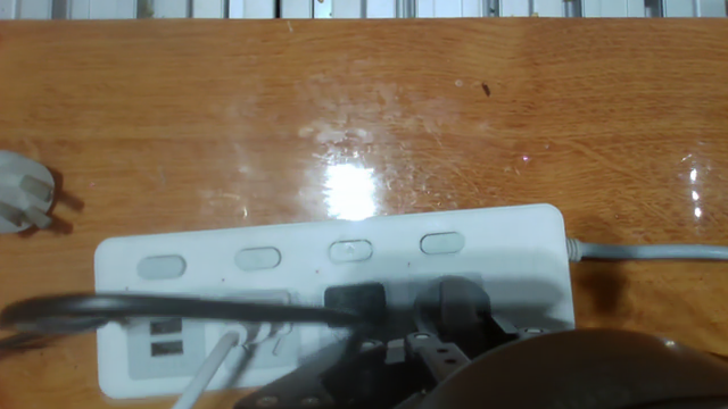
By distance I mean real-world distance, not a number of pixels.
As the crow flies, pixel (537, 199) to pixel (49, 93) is 25.9 centimetres.
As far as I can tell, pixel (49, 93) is 26.7 centimetres from the camera.
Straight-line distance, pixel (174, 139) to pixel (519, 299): 18.8 centimetres.
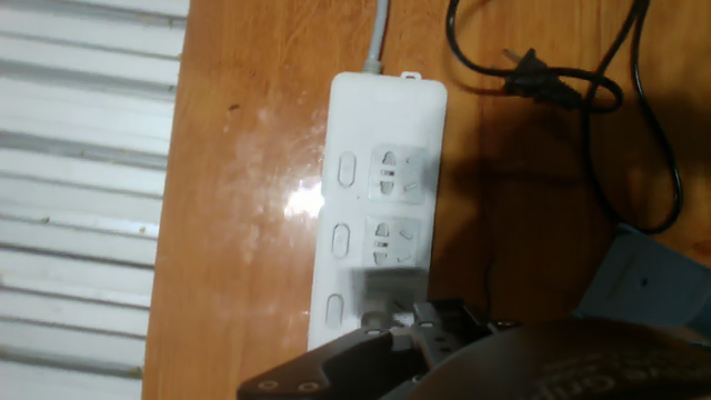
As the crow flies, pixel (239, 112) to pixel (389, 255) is 13.6 centimetres.
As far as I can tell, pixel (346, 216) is 29.8 centimetres from the camera.
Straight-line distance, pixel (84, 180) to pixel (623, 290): 34.4 centimetres.
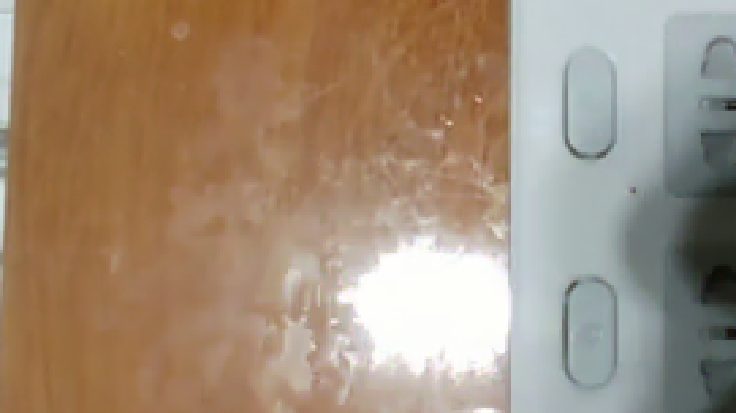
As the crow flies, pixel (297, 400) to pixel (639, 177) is 8.8 centimetres.
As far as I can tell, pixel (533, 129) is 22.5 centimetres from the camera.
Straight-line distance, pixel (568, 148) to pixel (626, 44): 2.2 centimetres.
